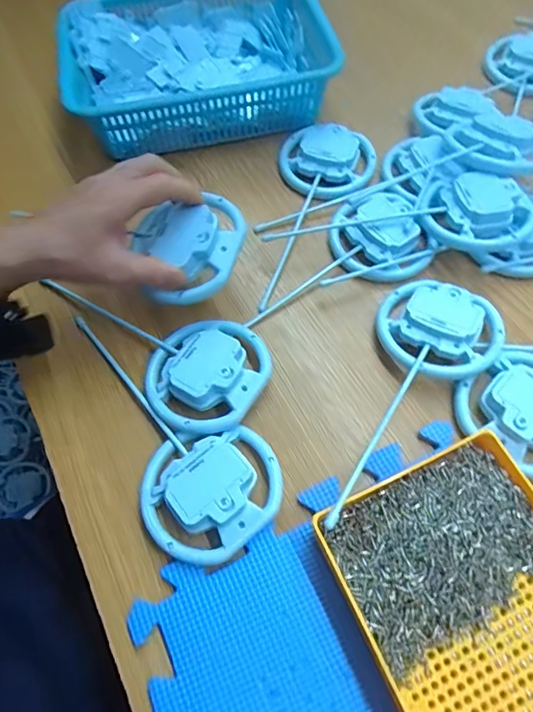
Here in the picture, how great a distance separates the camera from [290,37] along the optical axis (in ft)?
1.886

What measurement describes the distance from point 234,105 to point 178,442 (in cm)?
36.4

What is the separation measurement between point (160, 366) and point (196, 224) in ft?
0.396

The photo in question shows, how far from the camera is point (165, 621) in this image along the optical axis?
30.7cm

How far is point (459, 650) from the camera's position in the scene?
0.286 metres

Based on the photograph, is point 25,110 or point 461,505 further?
point 25,110

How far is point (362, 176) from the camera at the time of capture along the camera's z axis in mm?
493

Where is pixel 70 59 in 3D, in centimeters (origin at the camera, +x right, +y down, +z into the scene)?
(-21.0, -31.7, 48.6)

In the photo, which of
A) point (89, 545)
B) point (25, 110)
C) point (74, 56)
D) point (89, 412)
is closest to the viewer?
point (89, 545)

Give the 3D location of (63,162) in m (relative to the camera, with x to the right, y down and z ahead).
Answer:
(-0.273, -0.260, 0.610)

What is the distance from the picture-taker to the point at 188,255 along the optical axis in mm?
363

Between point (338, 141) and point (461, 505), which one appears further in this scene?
point (338, 141)

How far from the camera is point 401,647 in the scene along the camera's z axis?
0.279m

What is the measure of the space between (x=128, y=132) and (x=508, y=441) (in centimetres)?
47.2

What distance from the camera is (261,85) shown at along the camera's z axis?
1.541 feet

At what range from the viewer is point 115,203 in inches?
13.24

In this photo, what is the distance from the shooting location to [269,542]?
0.328 m

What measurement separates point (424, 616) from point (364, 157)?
0.439 metres

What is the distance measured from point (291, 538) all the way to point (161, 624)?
104 millimetres

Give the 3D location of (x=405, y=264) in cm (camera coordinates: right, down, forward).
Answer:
(13.3, -8.7, 43.5)

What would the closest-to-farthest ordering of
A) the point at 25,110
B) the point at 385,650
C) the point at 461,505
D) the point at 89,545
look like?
the point at 385,650 → the point at 461,505 → the point at 89,545 → the point at 25,110

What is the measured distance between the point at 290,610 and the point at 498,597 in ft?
0.446
